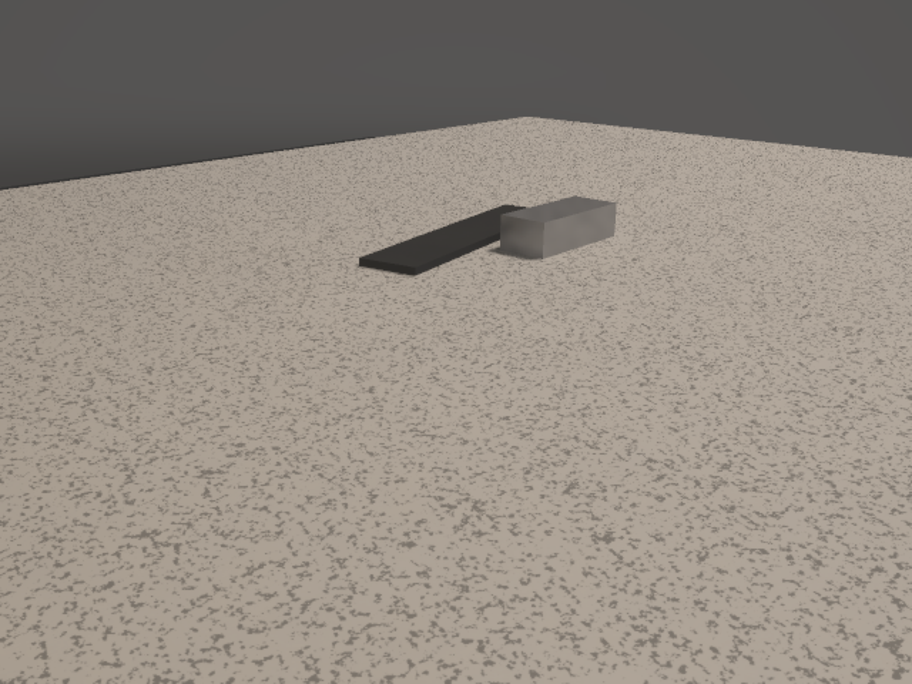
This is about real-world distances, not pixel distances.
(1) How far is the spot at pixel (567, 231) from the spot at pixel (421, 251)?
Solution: 0.07 meters
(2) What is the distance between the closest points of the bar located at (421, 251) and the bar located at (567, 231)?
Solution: 0.01 meters
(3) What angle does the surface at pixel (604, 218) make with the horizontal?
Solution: 90 deg
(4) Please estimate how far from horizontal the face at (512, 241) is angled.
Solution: 90 deg
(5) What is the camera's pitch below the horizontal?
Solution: 20 deg
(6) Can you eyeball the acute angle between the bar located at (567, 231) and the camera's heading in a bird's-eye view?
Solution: 40 deg
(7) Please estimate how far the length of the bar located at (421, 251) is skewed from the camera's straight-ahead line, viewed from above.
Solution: 30 deg
